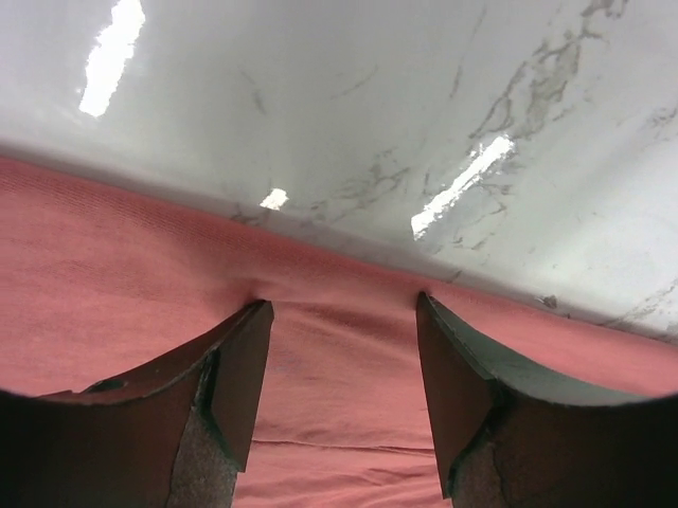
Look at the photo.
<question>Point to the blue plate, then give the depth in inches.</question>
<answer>I don't see a blue plate.</answer>
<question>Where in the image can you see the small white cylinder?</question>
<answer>I don't see the small white cylinder anywhere in the frame.</answer>
